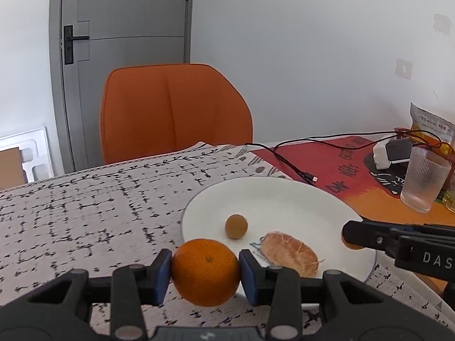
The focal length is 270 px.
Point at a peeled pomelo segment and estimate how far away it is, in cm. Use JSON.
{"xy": [281, 249], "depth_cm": 25.7}
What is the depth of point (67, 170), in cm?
152.0
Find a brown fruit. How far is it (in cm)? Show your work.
Position in the image: (236, 225)
Endpoints: (236, 214), (236, 239)
Apparent span = 239 - 214 = 25 px
Actual span ≈ 2.7 cm
Distance from the camera = focal length · actual span / apparent span = 270 · 2.7 / 25 = 29.2 cm
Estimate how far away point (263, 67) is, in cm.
107.9
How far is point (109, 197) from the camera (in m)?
0.355
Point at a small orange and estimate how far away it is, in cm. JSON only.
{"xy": [206, 273], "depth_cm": 12.2}
